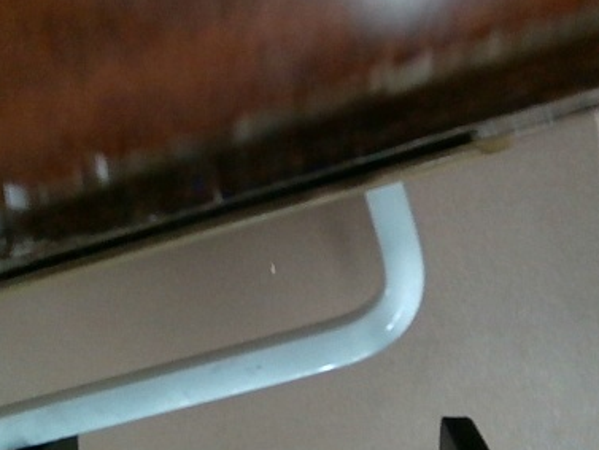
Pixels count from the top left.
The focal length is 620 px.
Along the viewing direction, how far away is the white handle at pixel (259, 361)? approx. 120 mm
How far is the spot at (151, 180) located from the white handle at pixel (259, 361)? approx. 66 mm
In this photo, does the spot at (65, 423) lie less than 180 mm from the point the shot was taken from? yep
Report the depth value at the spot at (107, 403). approx. 125 mm
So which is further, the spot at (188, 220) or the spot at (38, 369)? the spot at (38, 369)
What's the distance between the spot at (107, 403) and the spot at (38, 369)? approx. 192 mm
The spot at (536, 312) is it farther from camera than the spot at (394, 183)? yep
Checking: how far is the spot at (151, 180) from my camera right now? approx. 62 mm
